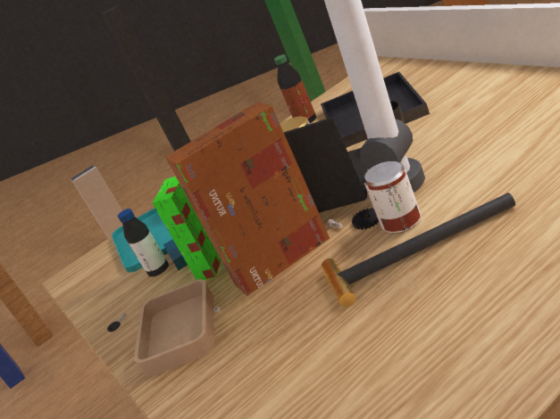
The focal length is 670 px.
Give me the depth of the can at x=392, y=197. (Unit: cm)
113 cm

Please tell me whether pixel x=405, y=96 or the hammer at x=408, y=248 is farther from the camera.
pixel x=405, y=96

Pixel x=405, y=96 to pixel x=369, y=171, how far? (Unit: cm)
53 cm

